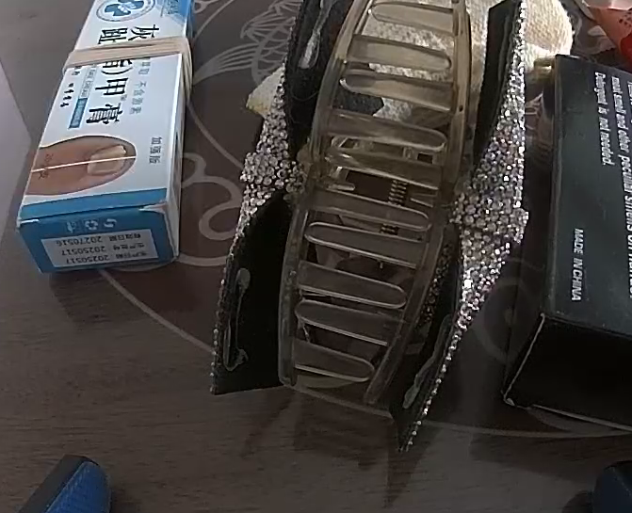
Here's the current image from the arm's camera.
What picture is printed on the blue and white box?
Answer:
It shows a close-up of a toe with its nail.
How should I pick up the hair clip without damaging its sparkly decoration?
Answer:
Hold it gently by the plastic claw
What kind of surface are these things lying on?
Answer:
A dark brown tabletop with line designs
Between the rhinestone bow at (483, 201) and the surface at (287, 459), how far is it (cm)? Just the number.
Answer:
5.9
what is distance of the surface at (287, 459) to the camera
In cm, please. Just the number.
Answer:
10.5
